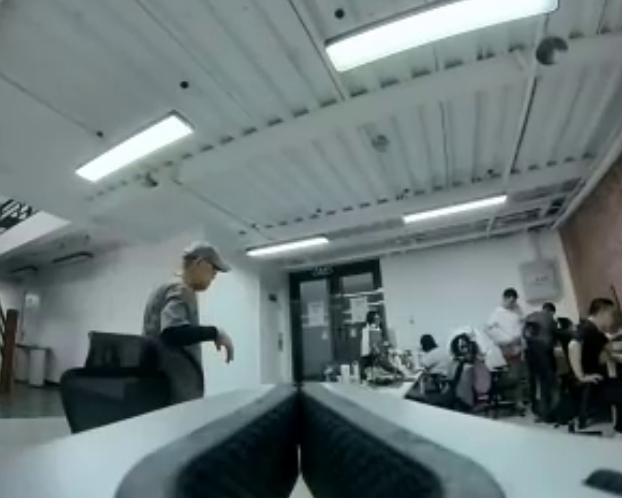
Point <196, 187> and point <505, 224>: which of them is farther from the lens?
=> point <505, 224>
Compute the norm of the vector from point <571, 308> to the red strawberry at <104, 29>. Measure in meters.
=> This photo doesn't show any red strawberry.
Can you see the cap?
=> yes
